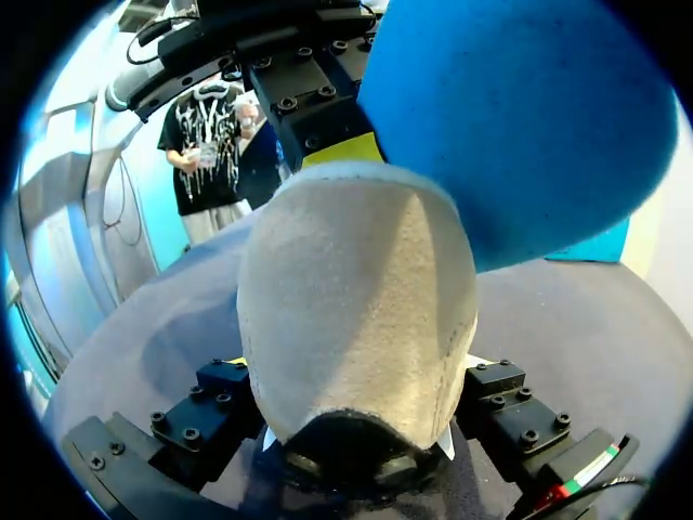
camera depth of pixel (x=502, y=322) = 7 inches
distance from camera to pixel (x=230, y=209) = 38 inches
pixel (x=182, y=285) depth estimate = 9 inches
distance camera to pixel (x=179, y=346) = 6 inches
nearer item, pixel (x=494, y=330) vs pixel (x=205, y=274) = Pixel (x=494, y=330)
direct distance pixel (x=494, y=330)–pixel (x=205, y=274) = 14 inches
